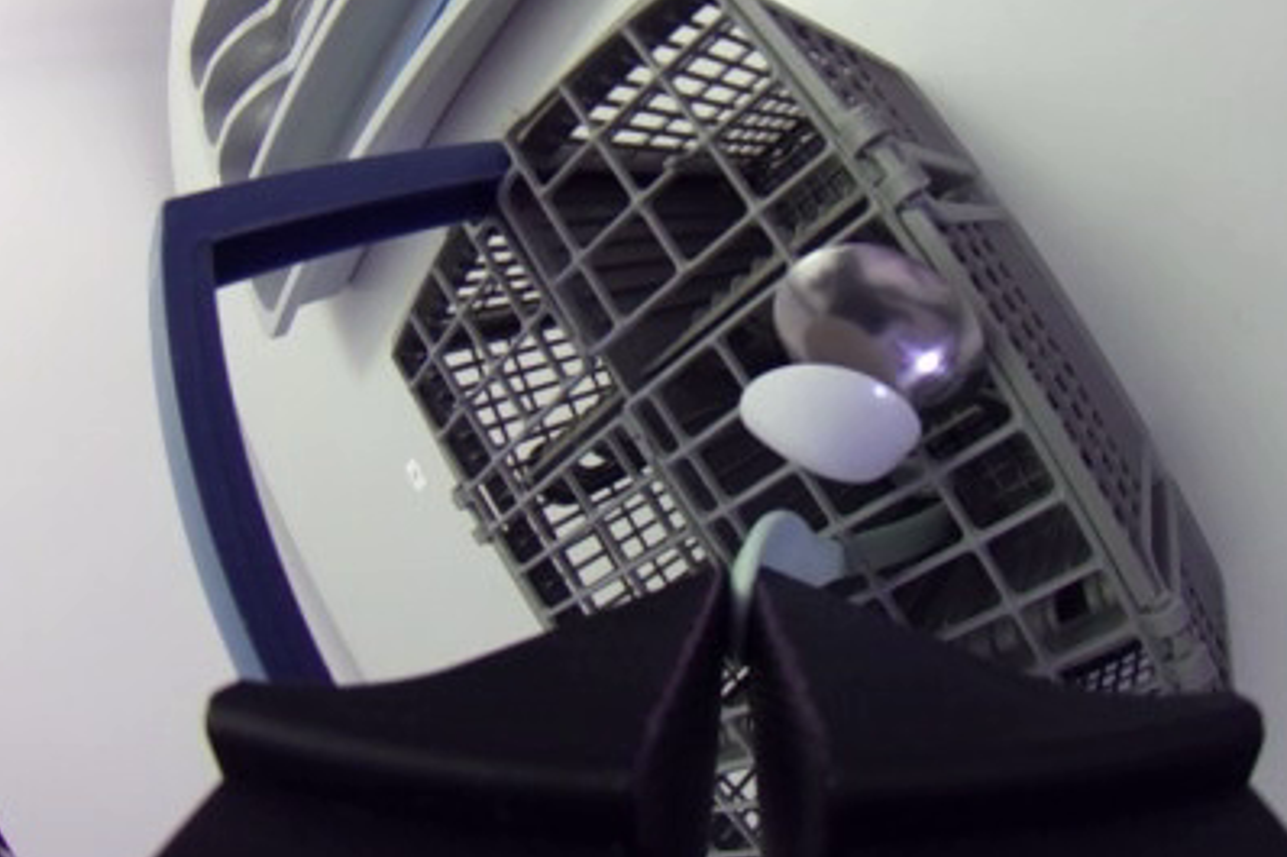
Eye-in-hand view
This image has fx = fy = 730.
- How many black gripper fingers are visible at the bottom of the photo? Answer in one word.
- Two
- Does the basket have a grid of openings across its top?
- Yes, its top is covered by a grid of openings.
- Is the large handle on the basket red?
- No, the handle is blue.
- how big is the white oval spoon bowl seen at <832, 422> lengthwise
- 2.6 centimetres
